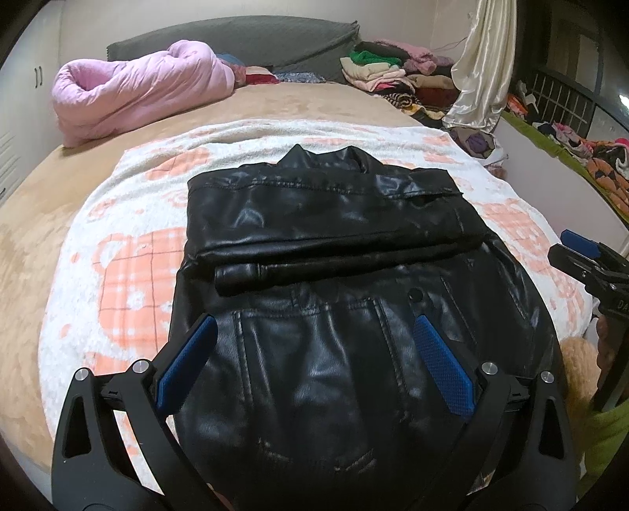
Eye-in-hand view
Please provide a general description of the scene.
The photograph shows a bed on which a shiny black garment rests upon a patterned white and orange blanket, with the jaws of a gripper extending into the foreground. Bundled bedding and a stack of folded clothing lie toward the far end of the bed. A white cabinet stands on the left, while a light curtain and a mirror appear on the right.
Which is at a greater distance from the camera, the surface at 209,85 or the white-and-orange blanket at pixel 118,275?
surface at 209,85
The black leather jacket at pixel 330,283 — depth? In cm, please. Number only.
23.6
How far is the surface at 267,309 from where the picture was taken? In cm, please. Number only.
20.1
Please report the distance between the lens and the surface at 328,162. In cm, please. Number only.
43.5
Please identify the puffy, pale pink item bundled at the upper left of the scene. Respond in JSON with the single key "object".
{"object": "quilt or comforter"}
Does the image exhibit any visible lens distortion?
Yes, wide-angle (fisheye) distortion.
